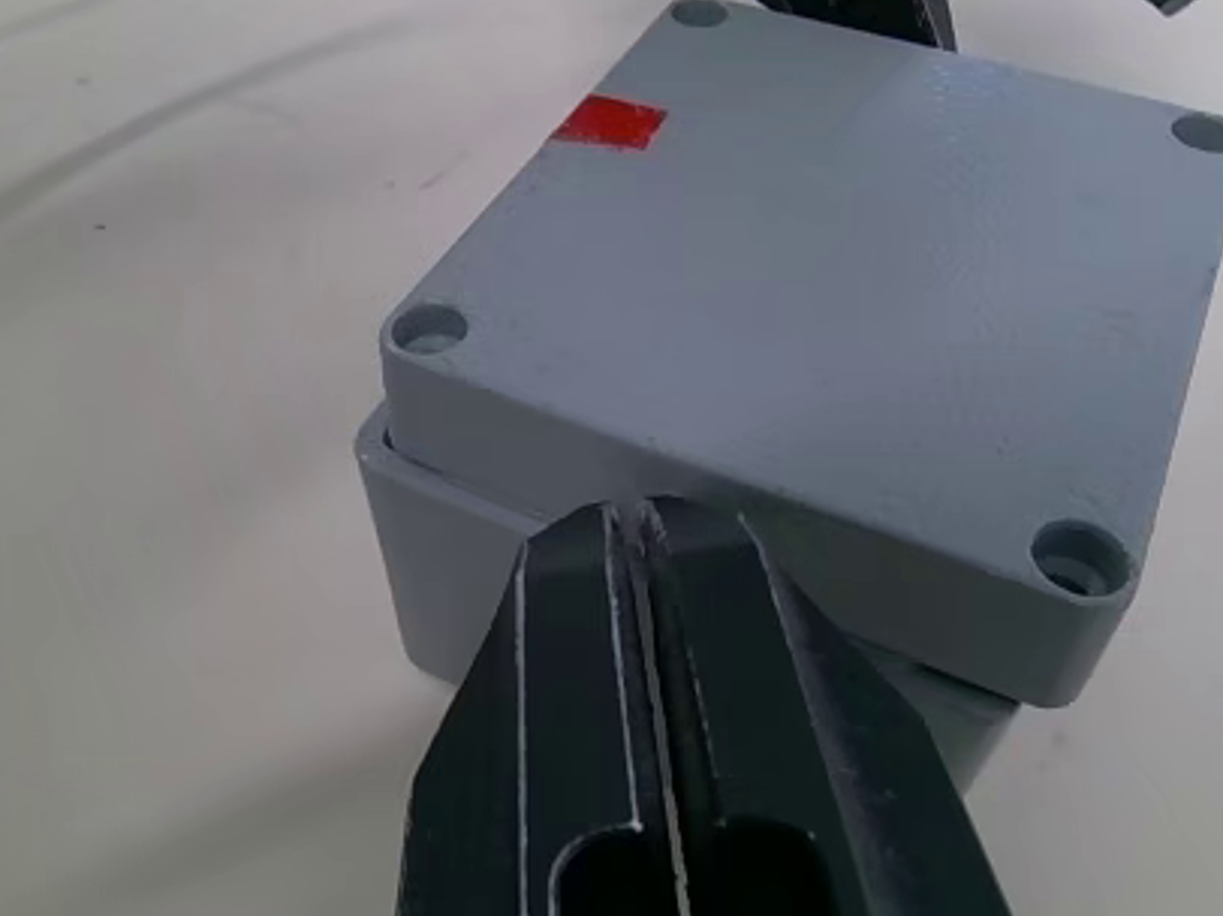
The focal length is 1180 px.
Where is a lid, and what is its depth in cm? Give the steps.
Pixel: (841, 308)
Endpoints: (460, 241), (1176, 422)
Size in pixels = √((1176 - 460)² + (422 - 241)²) = 739 px
Actual size ≈ 6.8 cm
Distance from the camera = focal length · actual size / size in pixels = 1180 · 6.8 / 739 = 10.9 cm
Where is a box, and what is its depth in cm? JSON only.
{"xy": [480, 534], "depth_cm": 11.8}
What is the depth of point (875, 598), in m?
0.099
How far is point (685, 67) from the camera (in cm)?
13.8
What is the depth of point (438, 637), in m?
0.136
